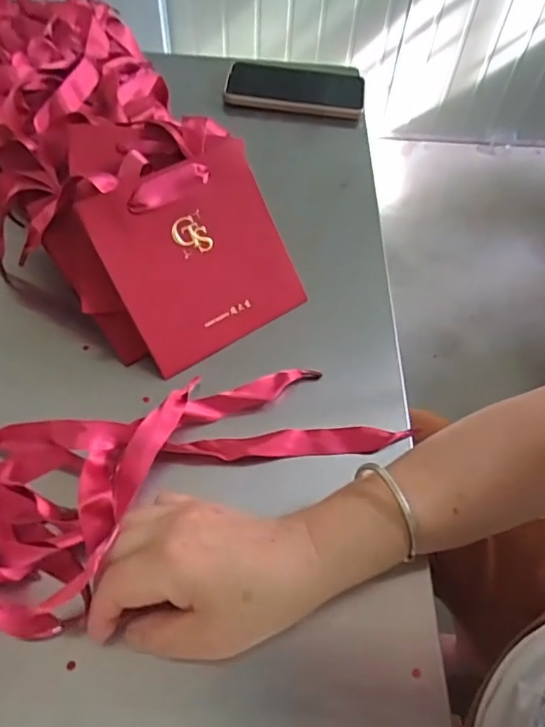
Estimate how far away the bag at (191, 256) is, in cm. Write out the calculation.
Edge pixels: (128, 176), (216, 353)
Real size ≈ 15.3 cm
Apparent size = √((216 - 128)² + (353 - 176)²) = 198 px
Focal length ≈ 530 px
Depth = focal length · real size / apparent size = 530 · 15.3 / 198 = 41.0 cm
